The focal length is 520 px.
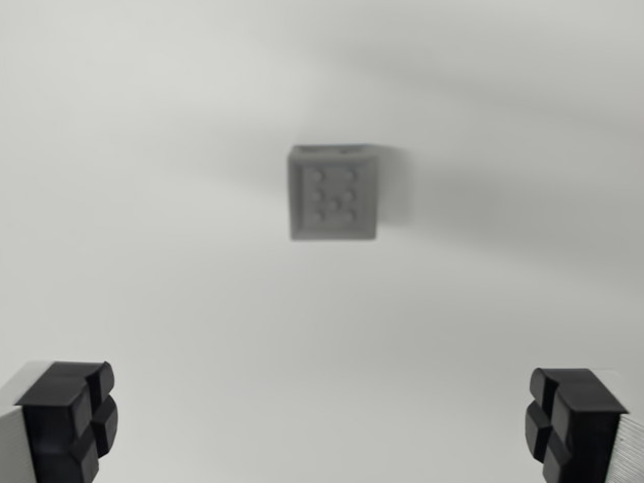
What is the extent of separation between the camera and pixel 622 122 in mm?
353

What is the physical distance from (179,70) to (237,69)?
0.04 m

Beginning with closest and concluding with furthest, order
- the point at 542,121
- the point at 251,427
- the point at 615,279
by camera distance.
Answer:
the point at 542,121, the point at 615,279, the point at 251,427

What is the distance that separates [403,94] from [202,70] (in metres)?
0.14

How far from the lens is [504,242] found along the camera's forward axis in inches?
14.91

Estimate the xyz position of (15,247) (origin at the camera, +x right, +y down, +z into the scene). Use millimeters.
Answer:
(-225, 5, 392)

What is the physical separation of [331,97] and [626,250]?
0.24m

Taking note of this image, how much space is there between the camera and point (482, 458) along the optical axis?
0.43m

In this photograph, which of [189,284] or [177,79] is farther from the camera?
[189,284]

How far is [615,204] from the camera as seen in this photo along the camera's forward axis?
0.37 metres

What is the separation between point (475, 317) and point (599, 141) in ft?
0.50

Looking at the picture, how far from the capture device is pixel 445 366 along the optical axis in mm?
408

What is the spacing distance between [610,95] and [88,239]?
14.92 inches

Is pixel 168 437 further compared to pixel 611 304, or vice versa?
pixel 168 437

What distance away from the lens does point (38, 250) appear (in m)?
0.39

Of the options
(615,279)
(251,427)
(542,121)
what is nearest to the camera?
(542,121)

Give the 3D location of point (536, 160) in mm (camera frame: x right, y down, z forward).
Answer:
(149, -57, 362)

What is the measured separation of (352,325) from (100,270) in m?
0.19

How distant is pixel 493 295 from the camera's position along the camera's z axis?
0.39m

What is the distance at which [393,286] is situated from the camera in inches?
15.37

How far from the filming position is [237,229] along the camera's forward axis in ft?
1.25

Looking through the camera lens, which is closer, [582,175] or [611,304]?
[582,175]

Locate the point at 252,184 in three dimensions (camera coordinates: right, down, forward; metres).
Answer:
(-0.049, -0.040, 0.372)
